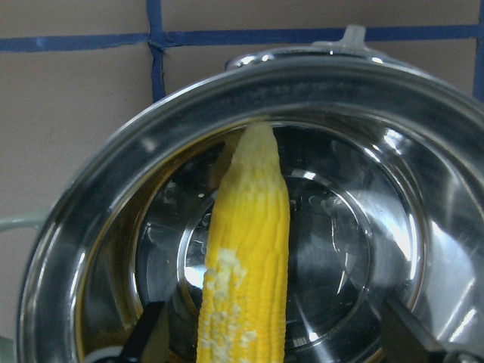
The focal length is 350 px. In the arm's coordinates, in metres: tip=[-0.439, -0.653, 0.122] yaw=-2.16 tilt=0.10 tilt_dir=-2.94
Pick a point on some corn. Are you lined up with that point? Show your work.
Corn: pixel (243, 311)
Where the gripper would land: (263, 279)
Gap right in the picture ≈ -0.010 m
Gap up in the picture ≈ -0.019 m
Picture right, in the arm's axes = (cos(yaw), sin(yaw)) = (cos(-2.16), sin(-2.16)) = (-0.556, -0.831)
Picture up, in the arm's axes = (-sin(yaw), cos(yaw)) = (0.831, -0.556)
Move = gap right · picture right + gap up · picture up = -0.010 · (-0.556, -0.831) + (-0.019) · (0.831, -0.556) = (-0.010, 0.019) m
Target = tip + move = (-0.439, -0.653) + (-0.010, 0.019) = (-0.449, -0.634) m
Distance to move = √((-0.010)² + 0.019²) = 0.021 m
Lined up (within 0.02 m)? 0.021 ≥ 0.02, so no
